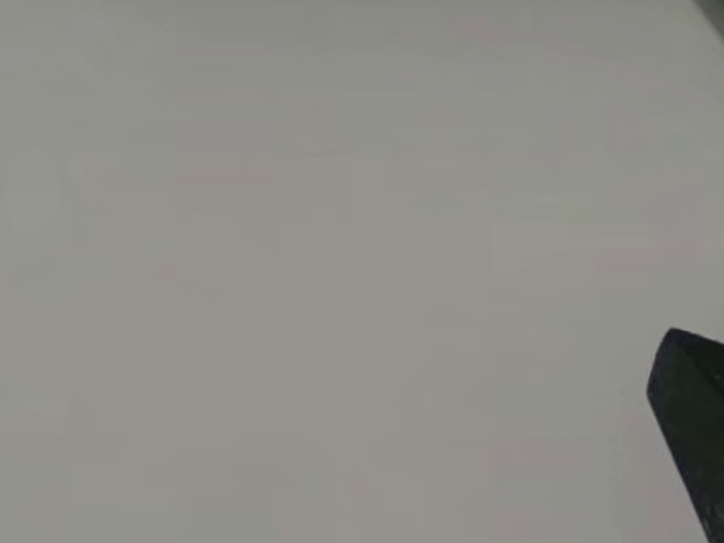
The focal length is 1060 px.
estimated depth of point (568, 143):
32.8 cm.
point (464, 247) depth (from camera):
28.7 cm.
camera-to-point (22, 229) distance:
27.9 cm.
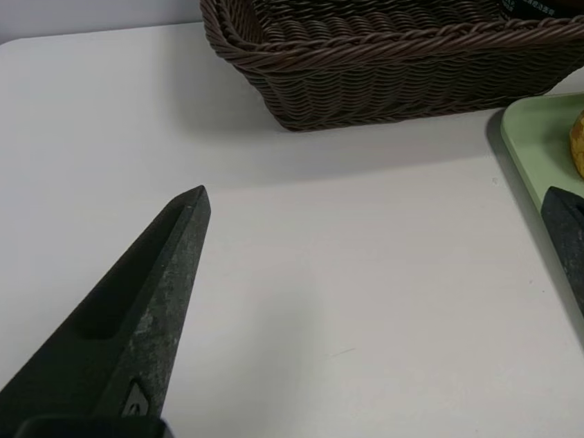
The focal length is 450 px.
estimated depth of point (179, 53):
41.4 cm.
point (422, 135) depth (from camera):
33.8 cm.
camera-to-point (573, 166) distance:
30.7 cm.
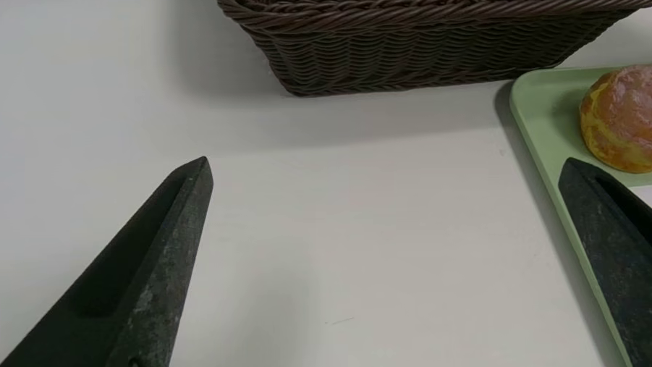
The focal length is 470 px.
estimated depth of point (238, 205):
30.5 cm.
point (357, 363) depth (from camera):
24.9 cm.
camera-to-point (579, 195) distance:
10.9 cm.
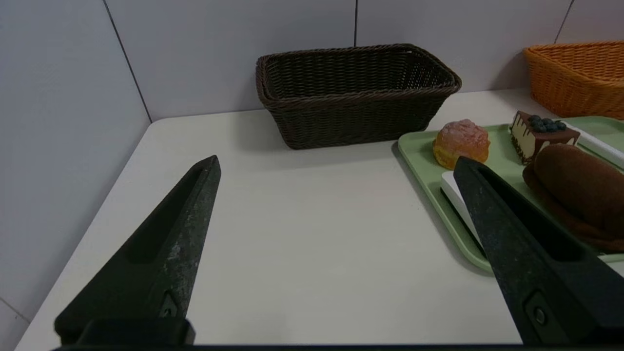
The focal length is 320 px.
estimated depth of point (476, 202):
10.6 cm.
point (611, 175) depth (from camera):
32.4 cm.
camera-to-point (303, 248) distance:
34.6 cm.
